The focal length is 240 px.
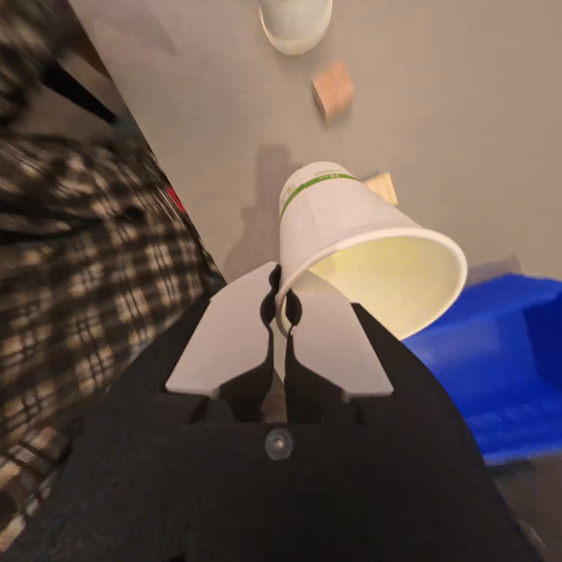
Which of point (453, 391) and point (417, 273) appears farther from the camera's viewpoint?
point (453, 391)

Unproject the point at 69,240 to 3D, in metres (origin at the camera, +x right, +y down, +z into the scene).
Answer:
(-0.307, -0.058, 0.342)

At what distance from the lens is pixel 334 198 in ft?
0.379

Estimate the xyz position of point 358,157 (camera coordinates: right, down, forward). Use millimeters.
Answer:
(108, -173, 329)

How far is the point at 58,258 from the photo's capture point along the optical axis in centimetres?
32.7

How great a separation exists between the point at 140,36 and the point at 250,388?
1.626 ft

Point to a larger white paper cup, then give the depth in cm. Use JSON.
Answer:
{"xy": [349, 231], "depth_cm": 8.9}

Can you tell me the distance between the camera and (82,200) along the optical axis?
1.207 ft

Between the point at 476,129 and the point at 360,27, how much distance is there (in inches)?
7.59

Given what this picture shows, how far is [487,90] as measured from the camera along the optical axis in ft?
0.944

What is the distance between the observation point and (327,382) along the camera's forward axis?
6.5 centimetres

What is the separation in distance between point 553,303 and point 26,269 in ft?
2.171

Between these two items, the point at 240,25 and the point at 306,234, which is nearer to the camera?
the point at 306,234

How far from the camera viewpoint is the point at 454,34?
0.915 feet

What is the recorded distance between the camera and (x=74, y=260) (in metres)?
0.340

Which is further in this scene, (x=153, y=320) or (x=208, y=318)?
(x=153, y=320)

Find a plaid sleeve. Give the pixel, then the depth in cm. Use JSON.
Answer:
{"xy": [91, 273], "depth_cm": 35.3}

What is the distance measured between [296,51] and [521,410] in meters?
0.588

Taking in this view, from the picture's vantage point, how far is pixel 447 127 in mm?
304
